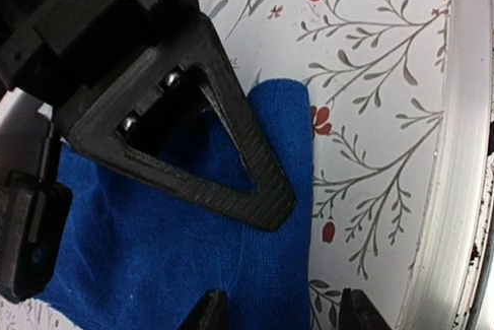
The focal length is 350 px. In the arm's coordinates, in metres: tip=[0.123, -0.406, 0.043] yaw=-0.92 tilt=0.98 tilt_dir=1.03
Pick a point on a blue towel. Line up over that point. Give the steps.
Blue towel: pixel (164, 248)
Where the gripper would land: (330, 298)
Offset right in the image ≈ -0.089 m
Offset up in the image ≈ 0.021 m
Image right, in the arm's axes = (cos(yaw), sin(yaw)) = (cos(-0.92), sin(-0.92)) = (0.606, -0.796)
Image up, in the arm's axes = (-sin(yaw), cos(yaw)) = (0.796, 0.606)
Move = offset right · image right + offset up · image up = -0.089 · (0.606, -0.796) + 0.021 · (0.796, 0.606) = (-0.037, 0.084) m
Target = tip + move = (0.123, -0.406) + (-0.037, 0.084) = (0.086, -0.322) m
Length of the move = √((-0.037)² + 0.084²) = 0.092 m
Lined up already (within 0.02 m)? 0.092 ≥ 0.02, so no
